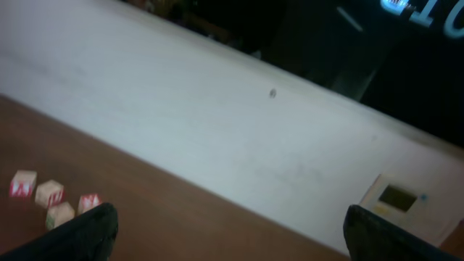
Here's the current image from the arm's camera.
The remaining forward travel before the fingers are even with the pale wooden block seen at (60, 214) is 232 mm.
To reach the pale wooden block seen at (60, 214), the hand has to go left.
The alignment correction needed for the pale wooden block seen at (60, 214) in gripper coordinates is 295 mm left and 229 mm down.
